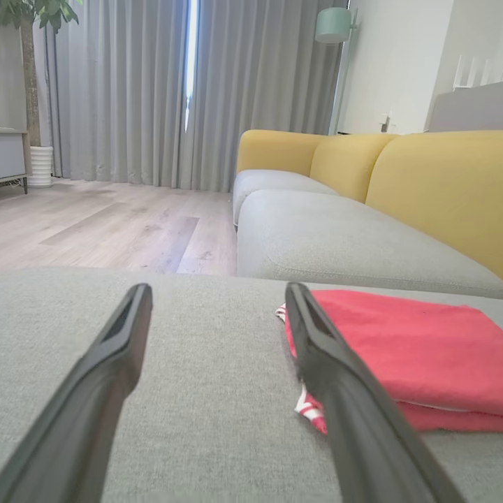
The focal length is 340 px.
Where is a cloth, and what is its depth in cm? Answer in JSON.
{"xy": [466, 385], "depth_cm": 24.5}
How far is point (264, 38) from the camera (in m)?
3.29
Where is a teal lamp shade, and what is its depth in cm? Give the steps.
Position in the image: (326, 23)
Edge pixels: (316, 25), (351, 25)
Size in the image = 351 - 316 = 35 px
Physical size ≈ 28.9 cm
Distance from the camera = focal length × physical size / size in the image = 340 × 28.9 / 35 = 280.7 cm
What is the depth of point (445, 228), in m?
1.03
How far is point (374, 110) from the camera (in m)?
2.39
